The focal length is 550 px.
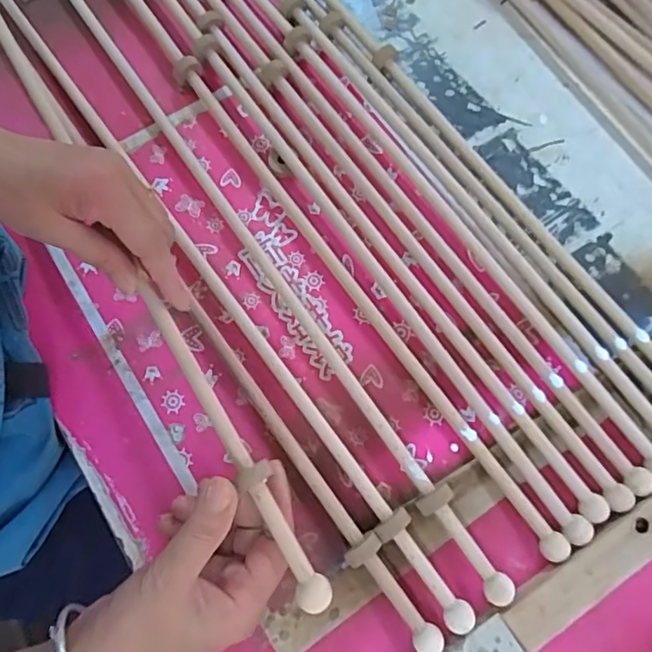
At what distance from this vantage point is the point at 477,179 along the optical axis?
1.516ft

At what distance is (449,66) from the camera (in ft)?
1.622

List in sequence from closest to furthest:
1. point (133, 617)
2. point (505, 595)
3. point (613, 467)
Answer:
point (133, 617), point (505, 595), point (613, 467)

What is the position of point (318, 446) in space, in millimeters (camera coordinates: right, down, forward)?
(-6, 86, 403)

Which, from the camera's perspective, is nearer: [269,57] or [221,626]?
[221,626]

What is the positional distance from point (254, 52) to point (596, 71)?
1.006 feet

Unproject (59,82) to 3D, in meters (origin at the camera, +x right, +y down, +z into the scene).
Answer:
(-0.237, -0.217, 0.457)

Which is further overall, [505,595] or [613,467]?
[613,467]

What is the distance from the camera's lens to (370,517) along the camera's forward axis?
393 millimetres

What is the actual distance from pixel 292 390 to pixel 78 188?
0.670ft

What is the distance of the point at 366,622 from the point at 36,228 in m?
0.331

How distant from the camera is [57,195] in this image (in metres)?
0.296

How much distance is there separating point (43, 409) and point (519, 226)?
0.390 m

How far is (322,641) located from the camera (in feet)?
1.248

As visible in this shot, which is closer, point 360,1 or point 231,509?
point 231,509

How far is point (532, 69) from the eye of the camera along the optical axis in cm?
50.2

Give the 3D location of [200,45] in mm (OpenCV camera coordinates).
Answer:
(-110, -247, 461)

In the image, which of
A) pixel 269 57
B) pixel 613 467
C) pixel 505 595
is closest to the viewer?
pixel 505 595

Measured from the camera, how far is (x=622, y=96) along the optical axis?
49.3 centimetres

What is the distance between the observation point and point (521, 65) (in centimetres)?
50.1

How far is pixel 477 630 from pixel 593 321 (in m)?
0.233

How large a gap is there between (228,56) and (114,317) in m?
0.248

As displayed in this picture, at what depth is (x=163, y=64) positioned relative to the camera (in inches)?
18.38
